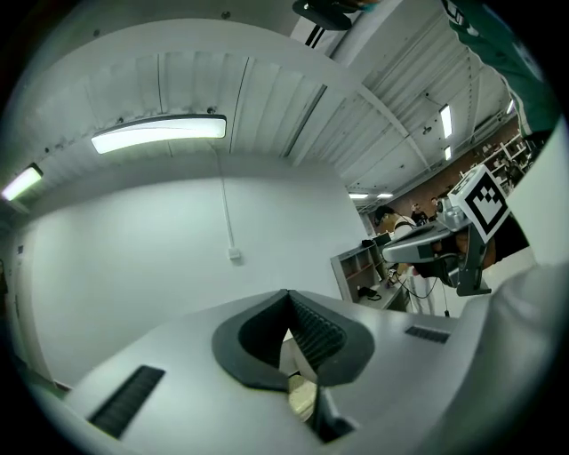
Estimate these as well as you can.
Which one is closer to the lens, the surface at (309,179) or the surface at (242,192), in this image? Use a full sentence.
Looking at the surface at (309,179) and the surface at (242,192), the camera sits closer to the surface at (242,192).

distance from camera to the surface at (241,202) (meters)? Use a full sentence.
Seen from the camera, the surface at (241,202) lies at a depth of 1.24 meters.

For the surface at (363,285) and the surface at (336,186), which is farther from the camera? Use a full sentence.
Between the surface at (363,285) and the surface at (336,186), the more distant from the lens is the surface at (336,186).

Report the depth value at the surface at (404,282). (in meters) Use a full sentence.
The estimated depth of the surface at (404,282) from the camera is 1.13 meters.

